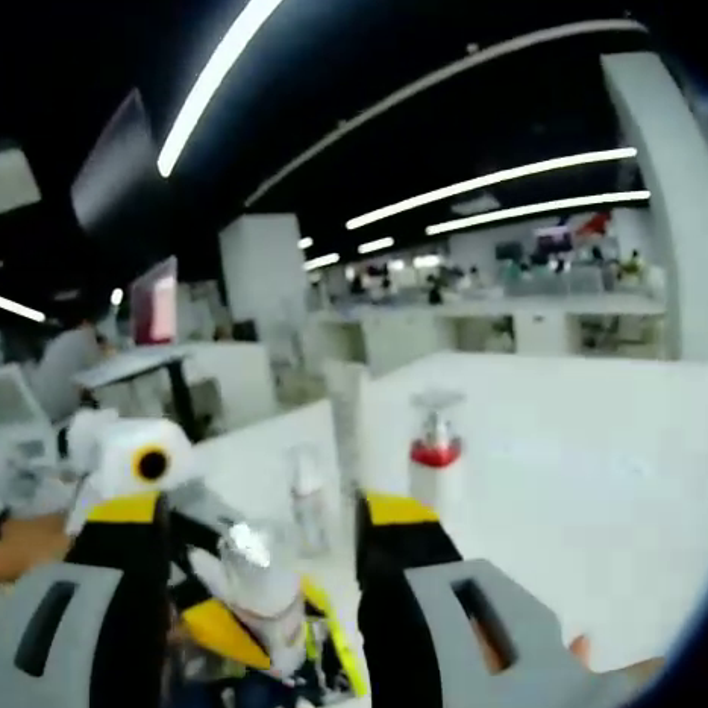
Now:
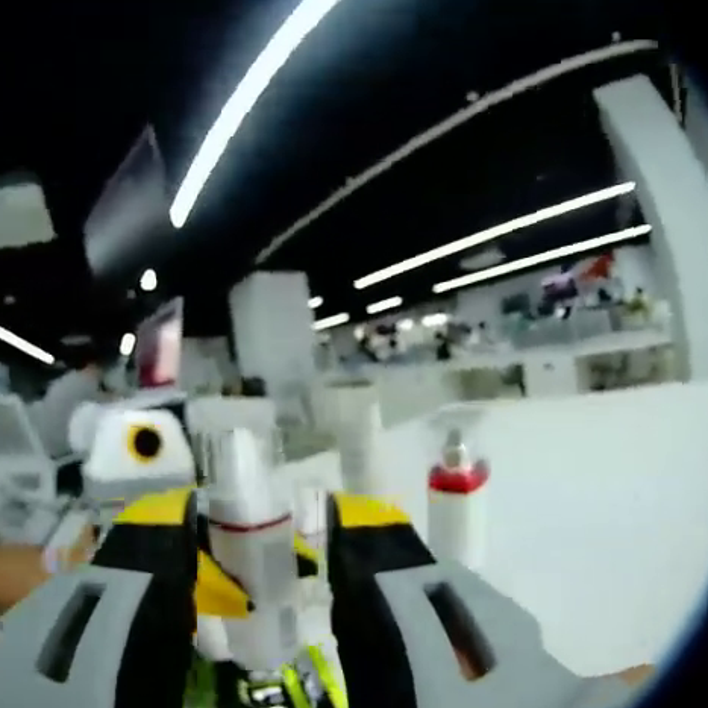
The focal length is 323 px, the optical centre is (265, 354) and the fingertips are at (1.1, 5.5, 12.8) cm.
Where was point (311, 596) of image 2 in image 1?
[314, 547]
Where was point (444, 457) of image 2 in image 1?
[425, 434]
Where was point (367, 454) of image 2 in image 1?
[357, 418]
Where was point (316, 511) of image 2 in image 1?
[313, 471]
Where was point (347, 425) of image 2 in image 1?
[339, 394]
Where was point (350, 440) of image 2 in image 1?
[342, 407]
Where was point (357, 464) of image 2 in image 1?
[348, 427]
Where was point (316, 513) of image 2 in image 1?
[313, 473]
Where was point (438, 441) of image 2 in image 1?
[423, 418]
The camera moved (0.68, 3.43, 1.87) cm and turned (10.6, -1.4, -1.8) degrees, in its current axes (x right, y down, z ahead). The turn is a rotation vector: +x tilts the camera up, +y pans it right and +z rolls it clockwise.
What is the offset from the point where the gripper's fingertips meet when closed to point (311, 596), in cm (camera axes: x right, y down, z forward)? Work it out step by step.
In image 1: (314, 547)
Lens distortion: too large to triangulate
Depth: about 22.1 cm
Right of the camera: about 4.0 cm
Down from the camera: about 21.1 cm
From the fingertips = (right, down, depth) - fingertips = (4.0, 21.1, 22.1) - (1.1, 5.5, 12.8) = (2.9, 15.6, 9.3) cm
If I closed now, would that point be between the fingertips? no
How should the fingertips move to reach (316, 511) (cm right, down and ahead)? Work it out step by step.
In image 1: (313, 471)
Lens distortion: too large to triangulate
Depth: about 22.6 cm
Right of the camera: about 3.9 cm
Down from the camera: about 12.1 cm
From the fingertips = (right, down, depth) - fingertips = (3.9, 12.1, 22.6) - (1.1, 5.5, 12.8) = (2.8, 6.6, 9.8) cm
If I closed now, would that point be between the fingertips? no
